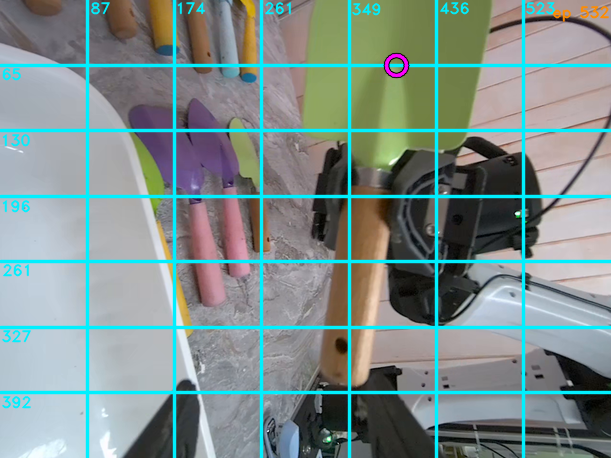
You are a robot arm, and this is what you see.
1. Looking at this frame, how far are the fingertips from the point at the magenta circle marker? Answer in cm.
12.4
